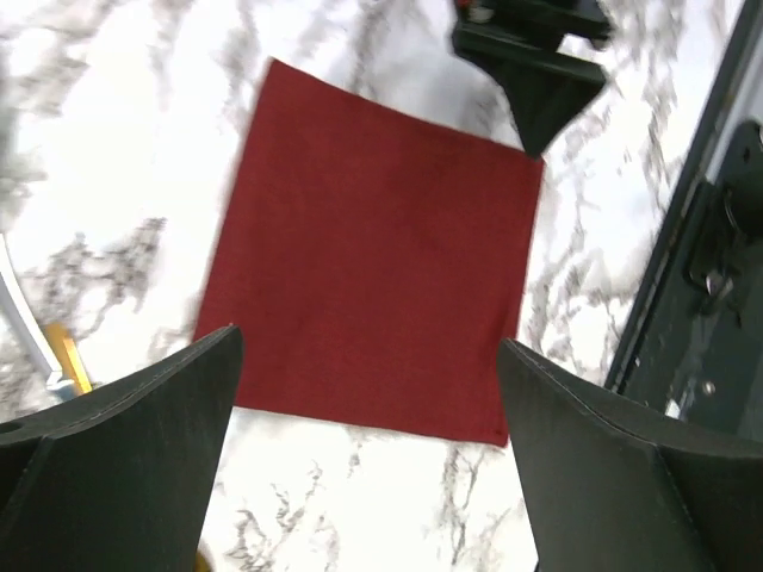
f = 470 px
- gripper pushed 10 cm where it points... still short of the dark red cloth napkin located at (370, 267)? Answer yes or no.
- Yes.
